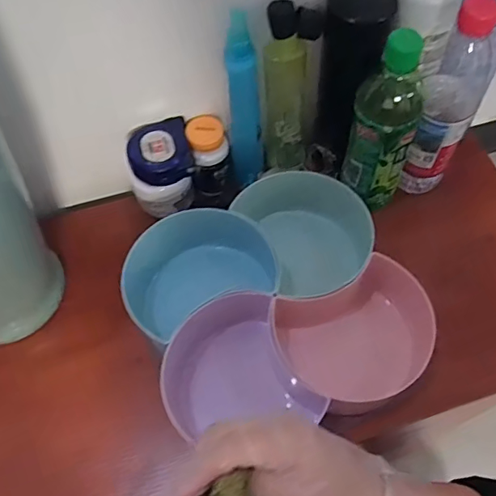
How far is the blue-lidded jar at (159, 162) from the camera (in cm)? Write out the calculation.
Edge pixels: (161, 120), (160, 218)
Actual span ≈ 10.9 cm
Apparent span = √((161 - 160)² + (218 - 120)²) = 98 px
Focal length ≈ 490 px
Distance from the camera = focal length · actual span / apparent span = 490 · 10.9 / 98 = 54.5 cm
